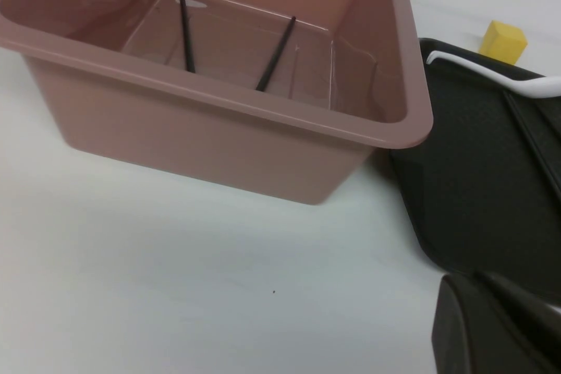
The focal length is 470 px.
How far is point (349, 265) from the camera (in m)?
0.28
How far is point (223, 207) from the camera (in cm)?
28.1
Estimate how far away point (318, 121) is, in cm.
21.7
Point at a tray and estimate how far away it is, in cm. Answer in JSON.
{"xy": [474, 196], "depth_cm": 33.9}
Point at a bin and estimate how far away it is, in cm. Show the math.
Position in the image: (188, 129)
Edge pixels: (45, 101), (430, 101)
Size in the image = 430 - 45 = 385 px
Actual size ≈ 20.0 cm
Depth = focal length × actual size / size in the image = 470 × 20.0 / 385 = 24.4 cm
